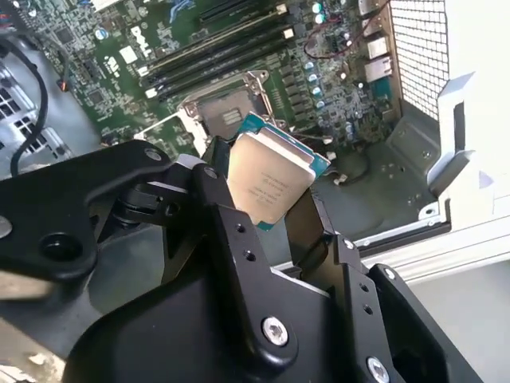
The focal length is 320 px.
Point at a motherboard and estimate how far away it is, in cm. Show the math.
Position in the image: (170, 73)
Opposite edges: (62, 79), (389, 79)
Apparent span = 389 - 62 = 327 px
Actual span ~ 32.5 cm
Depth = focal length * actual span / apparent span = 320 * 32.5 / 327 = 31.8 cm
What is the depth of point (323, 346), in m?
0.074
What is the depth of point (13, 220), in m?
0.061
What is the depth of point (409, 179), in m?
0.270
